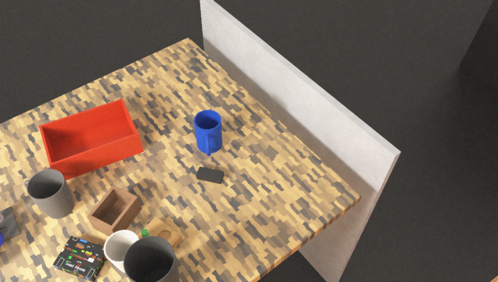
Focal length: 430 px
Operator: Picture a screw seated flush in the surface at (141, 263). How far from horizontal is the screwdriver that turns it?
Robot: 3°.
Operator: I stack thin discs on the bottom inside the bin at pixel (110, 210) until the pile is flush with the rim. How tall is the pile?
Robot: 4.8cm.
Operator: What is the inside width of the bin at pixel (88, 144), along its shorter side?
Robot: 12.5cm.
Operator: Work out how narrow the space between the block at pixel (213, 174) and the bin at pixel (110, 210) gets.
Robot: 14.9cm.
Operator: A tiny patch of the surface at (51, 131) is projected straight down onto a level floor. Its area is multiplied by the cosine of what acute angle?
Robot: 90°.
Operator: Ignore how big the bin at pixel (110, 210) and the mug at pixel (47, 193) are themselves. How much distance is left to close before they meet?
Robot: 6.7cm.
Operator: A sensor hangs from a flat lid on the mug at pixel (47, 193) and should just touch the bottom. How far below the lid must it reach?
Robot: 9.5cm.
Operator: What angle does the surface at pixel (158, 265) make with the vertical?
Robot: 5°.
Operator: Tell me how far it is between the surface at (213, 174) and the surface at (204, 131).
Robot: 10.8cm.
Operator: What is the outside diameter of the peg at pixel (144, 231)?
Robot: 1.4cm.
